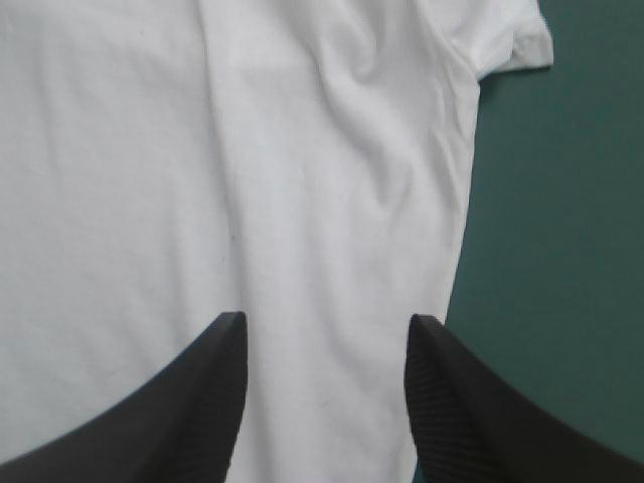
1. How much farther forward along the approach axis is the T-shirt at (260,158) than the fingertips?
206 millimetres
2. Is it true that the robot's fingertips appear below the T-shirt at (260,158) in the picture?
yes
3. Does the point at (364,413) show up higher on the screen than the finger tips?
no
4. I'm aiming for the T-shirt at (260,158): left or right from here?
left
